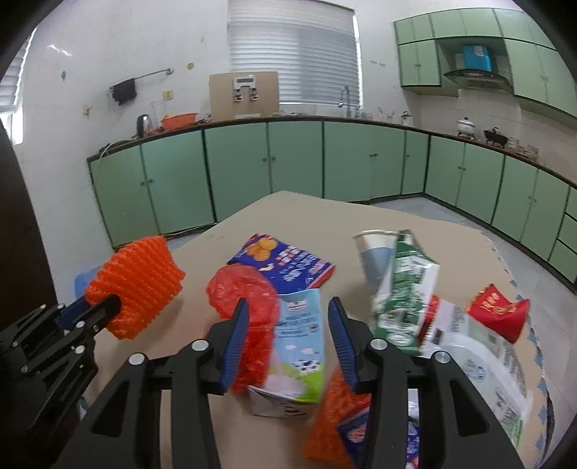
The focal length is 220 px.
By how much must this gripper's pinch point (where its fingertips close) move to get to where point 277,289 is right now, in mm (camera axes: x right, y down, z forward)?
(-14, 12, 114)

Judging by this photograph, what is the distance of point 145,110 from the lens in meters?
1.300

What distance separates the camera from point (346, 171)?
1.687 meters

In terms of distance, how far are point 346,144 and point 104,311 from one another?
5.861 feet

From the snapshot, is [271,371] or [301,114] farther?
[301,114]

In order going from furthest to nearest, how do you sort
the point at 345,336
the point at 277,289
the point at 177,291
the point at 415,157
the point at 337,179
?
the point at 415,157 > the point at 337,179 > the point at 277,289 > the point at 177,291 > the point at 345,336

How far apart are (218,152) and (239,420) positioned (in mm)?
1460

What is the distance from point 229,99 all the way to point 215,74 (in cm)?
24.1

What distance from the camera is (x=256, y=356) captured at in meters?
0.132

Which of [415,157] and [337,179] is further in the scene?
[415,157]

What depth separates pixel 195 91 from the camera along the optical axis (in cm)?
140.2

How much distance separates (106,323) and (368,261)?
229mm

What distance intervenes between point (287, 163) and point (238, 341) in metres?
1.552

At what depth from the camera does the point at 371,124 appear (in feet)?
5.071

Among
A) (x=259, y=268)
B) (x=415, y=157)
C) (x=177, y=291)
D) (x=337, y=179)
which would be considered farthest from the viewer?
(x=415, y=157)

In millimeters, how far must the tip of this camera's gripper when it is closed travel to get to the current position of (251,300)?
44

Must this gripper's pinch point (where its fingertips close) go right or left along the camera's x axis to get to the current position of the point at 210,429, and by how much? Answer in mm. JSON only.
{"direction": "left", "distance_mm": 24}

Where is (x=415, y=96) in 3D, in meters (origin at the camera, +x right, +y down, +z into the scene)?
(1.672, -1.976, 2.082)

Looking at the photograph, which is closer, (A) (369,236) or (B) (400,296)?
(B) (400,296)

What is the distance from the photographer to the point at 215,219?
1.517m

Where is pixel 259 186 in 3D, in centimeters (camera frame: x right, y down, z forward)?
(-20.8, -42.0, 152.4)

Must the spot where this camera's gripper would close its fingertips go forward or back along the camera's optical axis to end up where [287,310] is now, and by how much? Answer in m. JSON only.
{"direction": "forward", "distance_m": 0.067}

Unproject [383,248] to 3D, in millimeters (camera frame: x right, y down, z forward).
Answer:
(87, 2, 192)

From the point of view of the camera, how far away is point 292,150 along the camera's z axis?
1473 mm

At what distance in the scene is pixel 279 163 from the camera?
1.490 meters

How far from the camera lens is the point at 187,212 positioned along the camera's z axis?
1.422m

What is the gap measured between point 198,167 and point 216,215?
374mm
